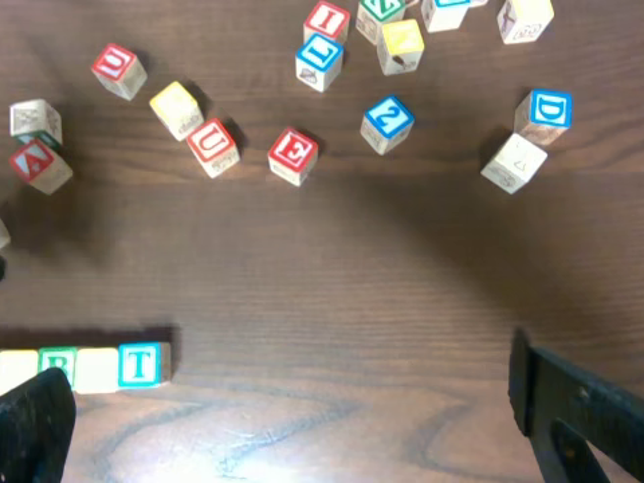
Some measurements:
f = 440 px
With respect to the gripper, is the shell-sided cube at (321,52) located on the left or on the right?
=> right
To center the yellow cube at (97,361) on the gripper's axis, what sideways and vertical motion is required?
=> 134 millimetres left, 137 millimetres down
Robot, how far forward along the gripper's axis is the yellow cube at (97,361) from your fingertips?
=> 173 millimetres
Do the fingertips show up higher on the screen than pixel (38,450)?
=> yes
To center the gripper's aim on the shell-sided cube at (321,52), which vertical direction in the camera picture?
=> up
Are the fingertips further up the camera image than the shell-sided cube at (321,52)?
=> no
